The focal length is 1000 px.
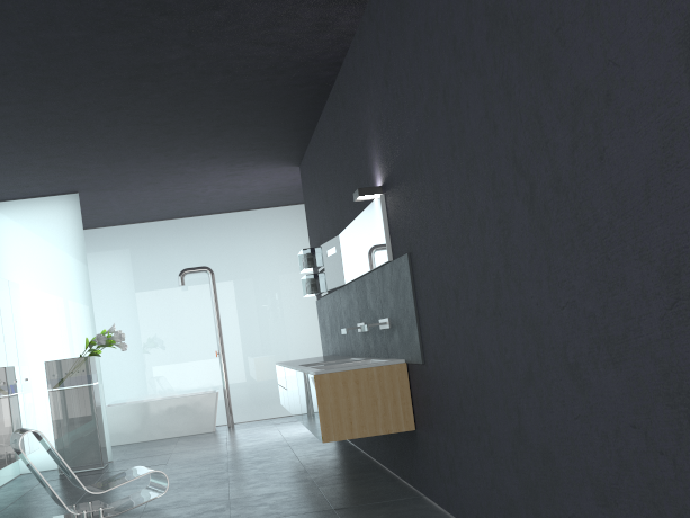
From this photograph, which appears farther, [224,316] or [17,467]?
[224,316]

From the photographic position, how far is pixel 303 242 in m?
18.1

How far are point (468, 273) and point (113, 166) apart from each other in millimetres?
7833

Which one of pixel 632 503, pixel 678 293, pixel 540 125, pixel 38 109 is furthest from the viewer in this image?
pixel 38 109

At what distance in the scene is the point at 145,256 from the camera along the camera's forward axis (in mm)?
17743

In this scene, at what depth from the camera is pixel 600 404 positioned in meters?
3.85

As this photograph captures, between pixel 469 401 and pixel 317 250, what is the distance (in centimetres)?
687

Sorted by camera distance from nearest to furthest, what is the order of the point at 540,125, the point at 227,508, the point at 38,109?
the point at 540,125 → the point at 227,508 → the point at 38,109

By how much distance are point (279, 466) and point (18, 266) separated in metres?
5.31

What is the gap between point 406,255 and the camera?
7.20m

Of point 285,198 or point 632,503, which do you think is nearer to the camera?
point 632,503

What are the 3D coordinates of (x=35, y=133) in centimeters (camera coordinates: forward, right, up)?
(1025, -317, 128)

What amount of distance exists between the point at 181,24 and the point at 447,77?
9.00 feet

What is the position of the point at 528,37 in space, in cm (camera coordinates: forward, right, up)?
(421, 76, 91)

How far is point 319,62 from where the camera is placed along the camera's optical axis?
9.09 metres

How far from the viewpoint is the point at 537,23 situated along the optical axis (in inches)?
161

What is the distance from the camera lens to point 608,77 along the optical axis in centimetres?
346

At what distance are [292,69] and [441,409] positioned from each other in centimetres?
385

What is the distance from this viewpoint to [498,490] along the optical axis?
551cm

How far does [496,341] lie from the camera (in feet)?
17.0

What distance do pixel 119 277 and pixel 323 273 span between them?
247 inches

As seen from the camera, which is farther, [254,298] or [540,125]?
[254,298]

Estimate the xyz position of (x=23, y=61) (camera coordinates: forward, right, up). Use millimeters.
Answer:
(7886, -2523, 1543)
